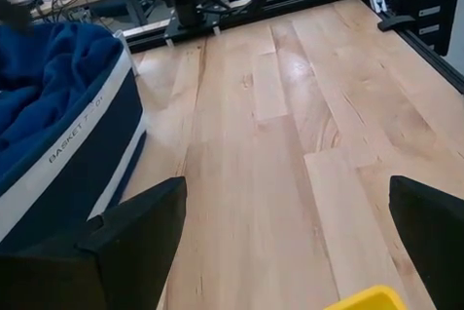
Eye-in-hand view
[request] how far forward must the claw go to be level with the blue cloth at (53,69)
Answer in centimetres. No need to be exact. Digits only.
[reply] 21
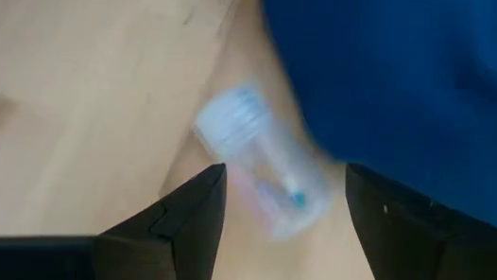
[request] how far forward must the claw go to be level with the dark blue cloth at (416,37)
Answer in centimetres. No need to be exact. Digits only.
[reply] 1
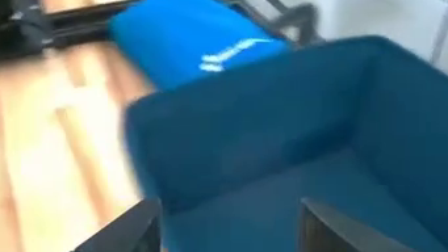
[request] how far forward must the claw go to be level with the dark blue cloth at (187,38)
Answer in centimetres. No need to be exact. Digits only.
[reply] 44
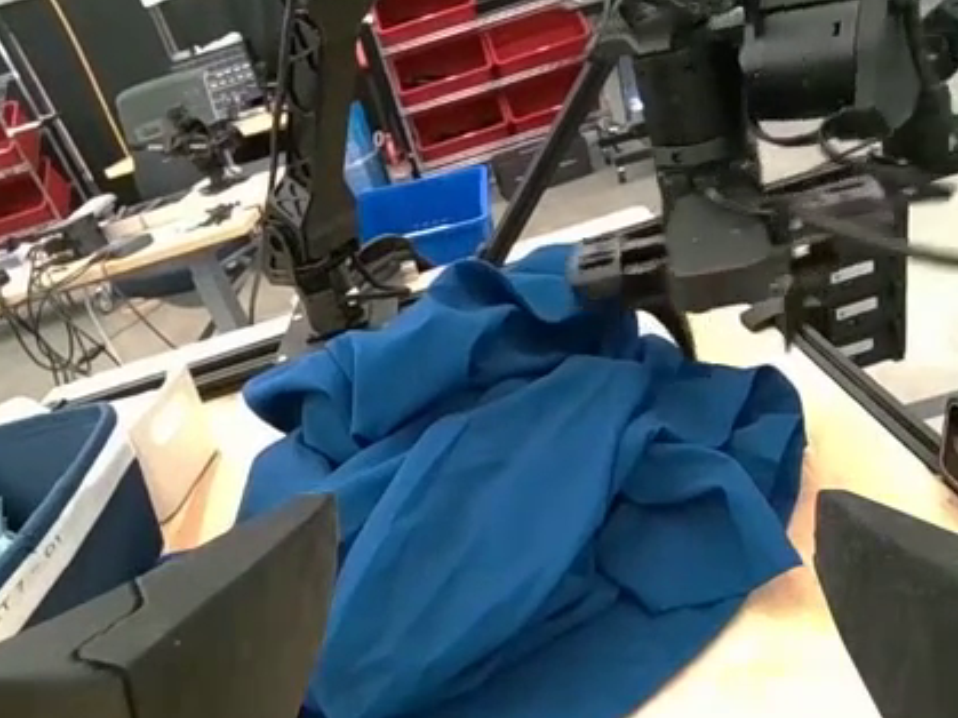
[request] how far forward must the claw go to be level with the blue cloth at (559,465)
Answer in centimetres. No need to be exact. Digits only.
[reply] 21
